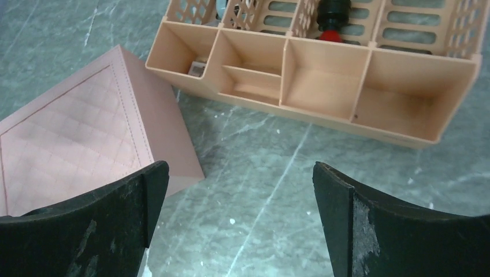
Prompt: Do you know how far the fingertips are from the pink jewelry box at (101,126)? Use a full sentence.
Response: Measured at the fingertips, my distance to the pink jewelry box is 8.3 inches.

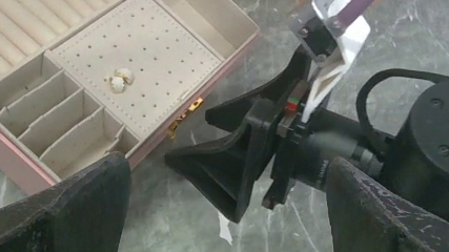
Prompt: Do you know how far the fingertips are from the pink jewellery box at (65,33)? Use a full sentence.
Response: Measured at the fingertips, my distance to the pink jewellery box is 9.9 inches.

